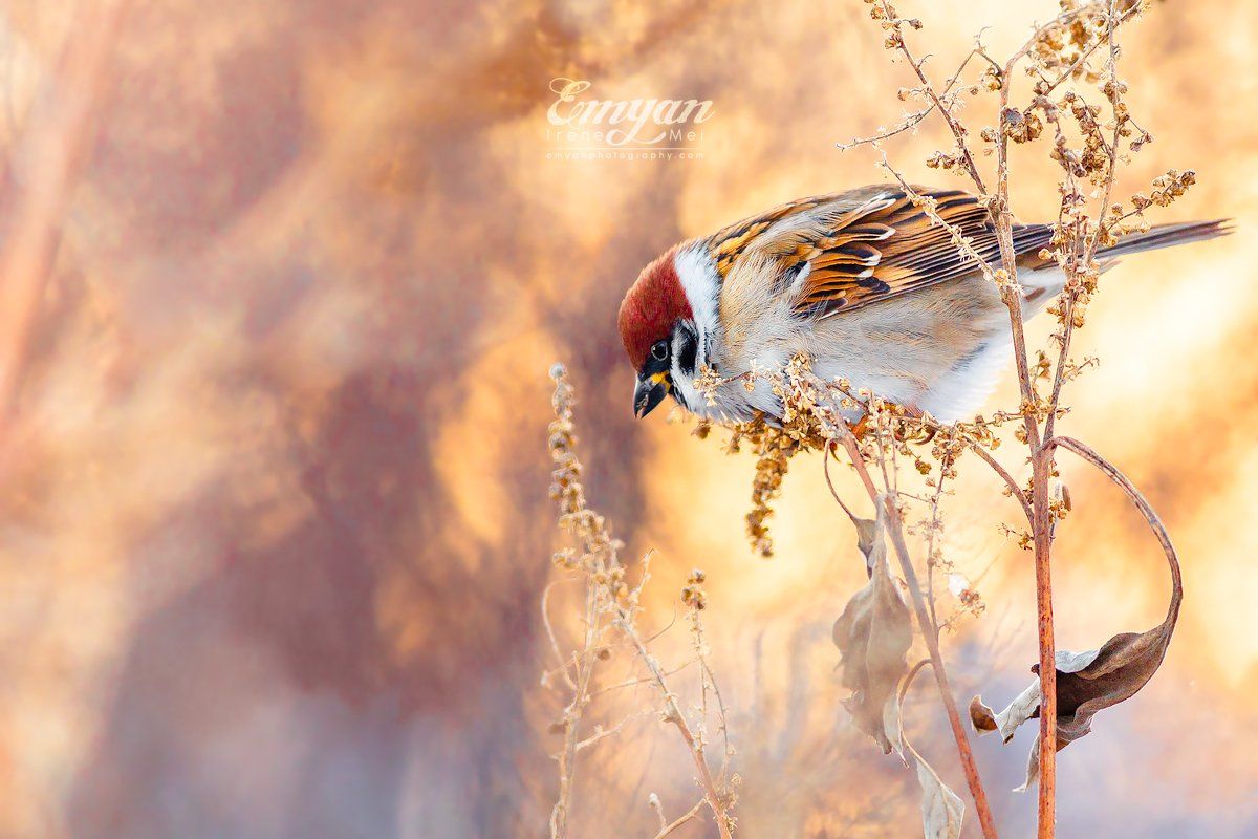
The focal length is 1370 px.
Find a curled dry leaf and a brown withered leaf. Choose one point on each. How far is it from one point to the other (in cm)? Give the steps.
Curled dry leaf: at (1086, 682), depth ≈ 25.1 cm
Brown withered leaf: at (874, 643), depth ≈ 24.6 cm
Difference in the image plane ≈ 4.1 cm
Depth difference = 25.1 − 24.6 = 0.5 cm
Total distance = √(difference in the image plane² + depth difference²) = √(4.1² + 0.5²) = 4.1 cm
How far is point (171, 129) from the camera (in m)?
0.374
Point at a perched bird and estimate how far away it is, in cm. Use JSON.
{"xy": [845, 302], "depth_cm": 34.5}
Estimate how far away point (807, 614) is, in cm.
37.8
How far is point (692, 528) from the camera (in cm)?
38.3
